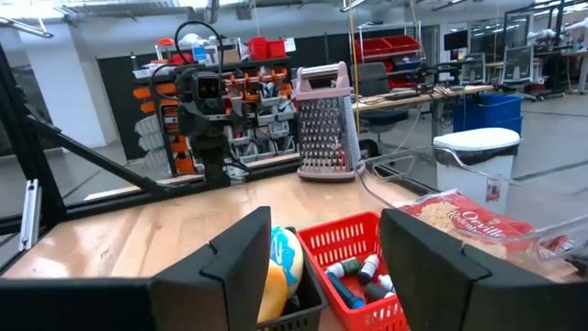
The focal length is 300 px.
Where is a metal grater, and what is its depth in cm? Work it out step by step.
Pixel: (329, 145)
Edges: (326, 66), (329, 180)
Size in the image = sqrt((329 - 326)**2 + (180 - 66)**2) = 114 px
Actual size ~ 25.2 cm
Distance from the camera = focal length * actual size / size in the image = 300 * 25.2 / 114 = 66.3 cm
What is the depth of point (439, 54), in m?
5.127
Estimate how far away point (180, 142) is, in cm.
268.3
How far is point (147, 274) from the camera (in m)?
0.429
